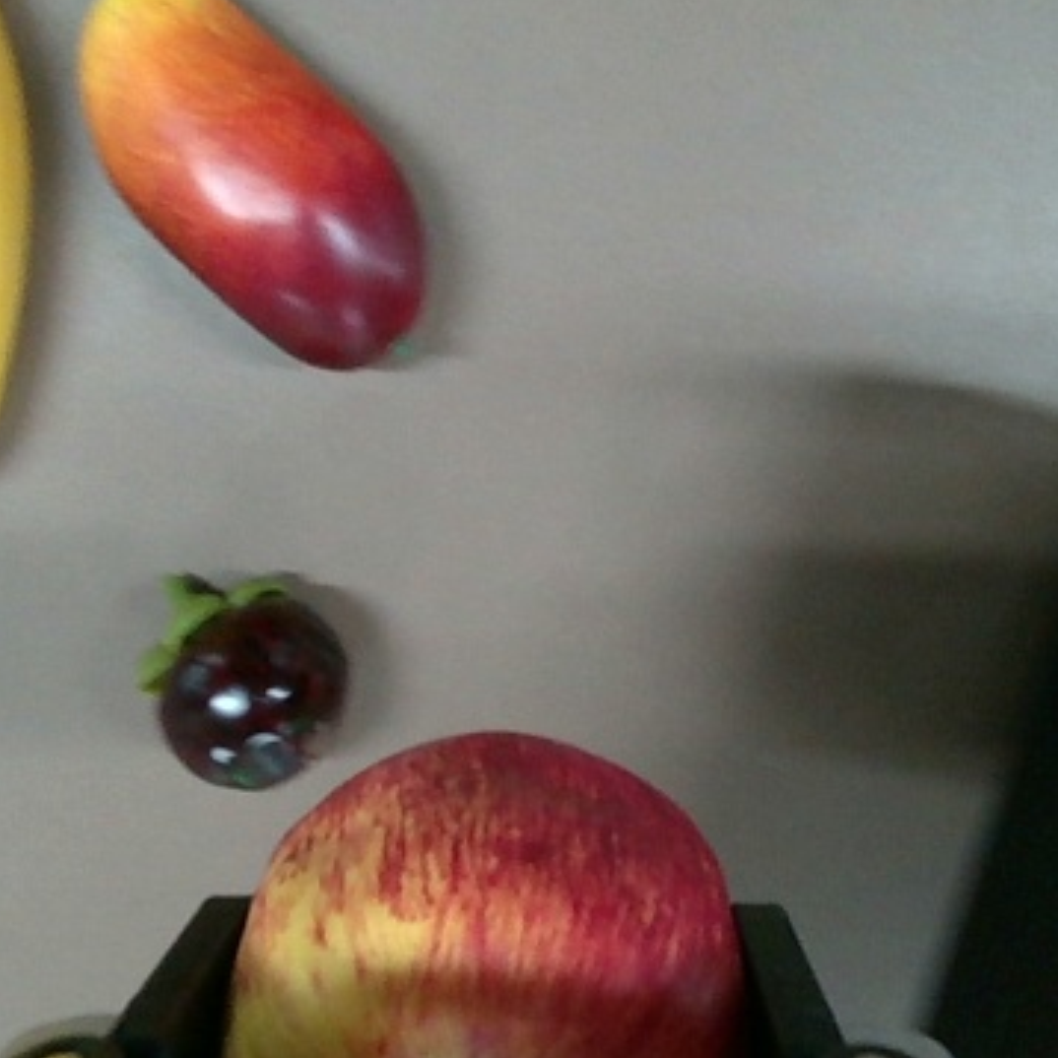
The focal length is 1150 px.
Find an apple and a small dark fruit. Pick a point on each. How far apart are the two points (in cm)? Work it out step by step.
Apple: at (486, 1024), depth ≈ 12.0 cm
Small dark fruit: at (249, 669), depth ≈ 33.9 cm
Gap in the image plane ≈ 8.6 cm
Depth gap = 33.9 - 12.0 = 21.9 cm
Total distance = √(gap in the image plane² + depth gap²) = √(8.6² + 21.9²) = 23.5 cm
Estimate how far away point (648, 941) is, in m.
0.127
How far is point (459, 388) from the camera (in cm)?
37.2
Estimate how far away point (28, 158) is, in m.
0.340
